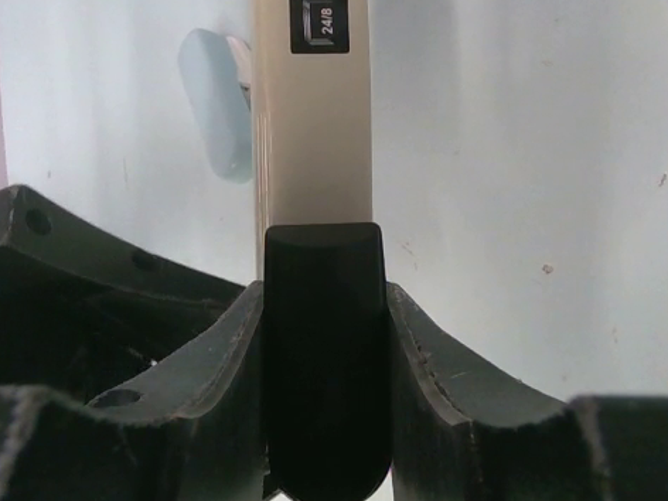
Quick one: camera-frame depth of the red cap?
There isn't a red cap in this view.
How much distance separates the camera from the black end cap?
118 millimeters
